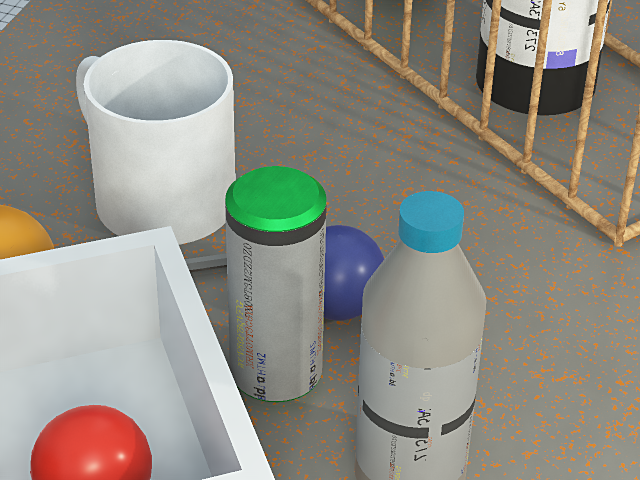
For this image, determine the depth of the can near (276, 282).
Answer: The can near (276, 282) sits about 31.0 inches away.
For this image, determine the depth of the spot at pixel (527, 174).
Answer: The spot at pixel (527, 174) sits about 40.1 inches away.
For this image, determine the depth of the bottle near (420, 349).
Answer: The bottle near (420, 349) sits about 28.2 inches away.
